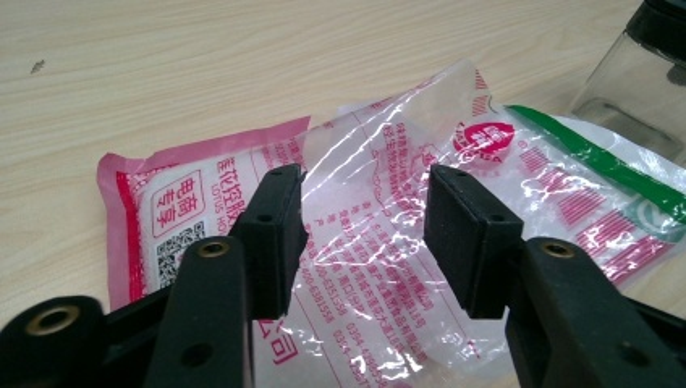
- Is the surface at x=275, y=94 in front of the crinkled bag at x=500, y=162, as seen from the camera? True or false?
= False
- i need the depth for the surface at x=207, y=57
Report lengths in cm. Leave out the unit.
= 25.7
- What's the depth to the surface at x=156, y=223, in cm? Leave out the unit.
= 13.9
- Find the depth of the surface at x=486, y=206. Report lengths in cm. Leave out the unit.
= 8.0
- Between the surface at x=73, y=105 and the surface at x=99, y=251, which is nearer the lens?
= surface at x=99, y=251
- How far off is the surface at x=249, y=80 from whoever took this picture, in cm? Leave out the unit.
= 24.6
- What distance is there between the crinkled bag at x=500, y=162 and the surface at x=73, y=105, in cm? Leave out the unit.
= 24.3
